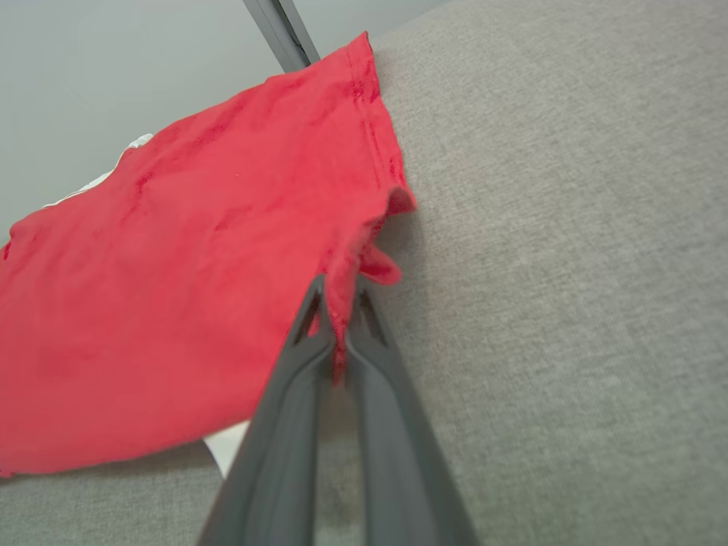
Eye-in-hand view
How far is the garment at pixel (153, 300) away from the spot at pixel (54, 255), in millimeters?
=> 162
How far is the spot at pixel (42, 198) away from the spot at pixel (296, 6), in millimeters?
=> 657
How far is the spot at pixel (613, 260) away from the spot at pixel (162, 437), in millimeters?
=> 185
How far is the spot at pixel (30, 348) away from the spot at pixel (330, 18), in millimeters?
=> 571
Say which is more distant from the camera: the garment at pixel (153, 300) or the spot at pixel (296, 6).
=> spot at pixel (296, 6)
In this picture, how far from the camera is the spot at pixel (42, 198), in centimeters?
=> 76.3
